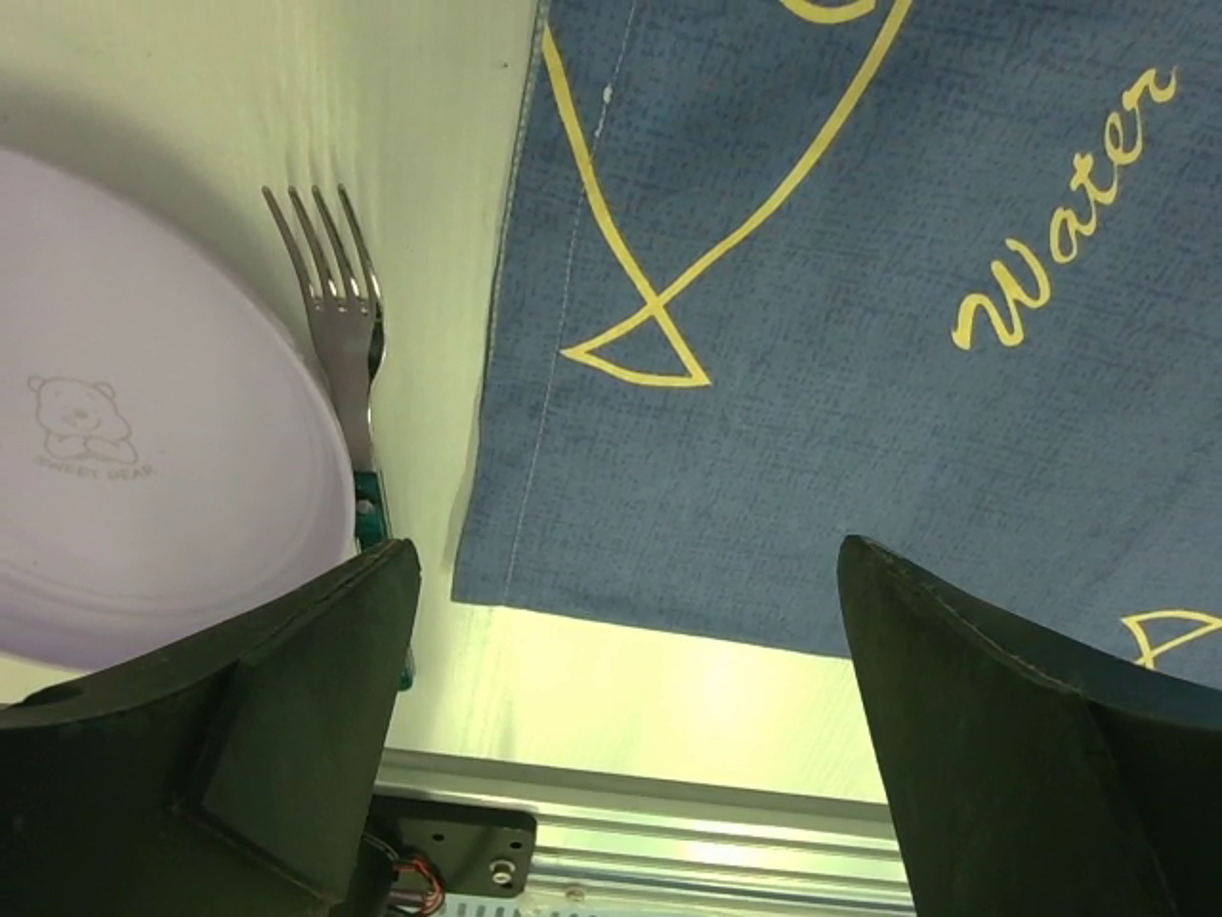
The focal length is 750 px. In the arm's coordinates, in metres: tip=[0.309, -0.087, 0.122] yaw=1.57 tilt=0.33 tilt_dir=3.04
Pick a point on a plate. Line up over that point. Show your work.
Plate: pixel (176, 491)
Where the gripper would land: (617, 354)
Gap right in the image ≈ -0.162 m
Gap up in the image ≈ -0.054 m
Image right, in the arm's axes = (cos(yaw), sin(yaw)) = (cos(1.57), sin(1.57)) = (0.001, 1.000)
Image up, in the arm's axes = (-sin(yaw), cos(yaw)) = (-1.000, 0.001)
Move = gap right × image right + gap up × image up = -0.162 × (0.001, 1.000) + (-0.054) × (-1.000, 0.001) = (0.054, -0.162) m
Goal = tip + move = (0.309, -0.087) + (0.054, -0.162) = (0.363, -0.249) m
Length of the move = √(0.054² + (-0.162)²) = 0.171 m
Lined up before the move (within 0.02 m)? 0.171 ≥ 0.02, so no
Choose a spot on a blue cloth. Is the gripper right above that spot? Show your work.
Blue cloth: pixel (948, 358)
Where the gripper would land: (617, 354)
Gap right in the image ≈ 0.106 m
Gap up in the image ≈ -0.003 m
Image right, in the arm's axes = (cos(yaw), sin(yaw)) = (cos(1.57), sin(1.57)) = (0.001, 1.000)
Image up, in the arm's axes = (-sin(yaw), cos(yaw)) = (-1.000, 0.001)
Move = gap right × image right + gap up × image up = 0.106 × (0.001, 1.000) + (-0.003) × (-1.000, 0.001) = (0.003, 0.106) m
Goal = tip + move = (0.309, -0.087) + (0.003, 0.106) = (0.312, 0.019) m
Length of the move = √(0.003² + 0.106²) = 0.106 m
Lined up (within 0.02 m)? 0.106 ≥ 0.02, so no
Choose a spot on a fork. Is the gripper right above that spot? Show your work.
Fork: pixel (340, 306)
Where the gripper would land: (617, 354)
Gap right in the image ≈ -0.085 m
Gap up in the image ≈ 0.016 m
Image right, in the arm's axes = (cos(yaw), sin(yaw)) = (cos(1.57), sin(1.57)) = (0.001, 1.000)
Image up, in the arm's axes = (-sin(yaw), cos(yaw)) = (-1.000, 0.001)
Move = gap right × image right + gap up × image up = -0.085 × (0.001, 1.000) + 0.016 × (-1.000, 0.001) = (-0.016, -0.085) m
Goal = tip + move = (0.309, -0.087) + (-0.016, -0.085) = (0.293, -0.172) m
Length of the move = √((-0.016)² + (-0.085)²) = 0.086 m
Lined up (within 0.02 m)? 0.086 ≥ 0.02, so no
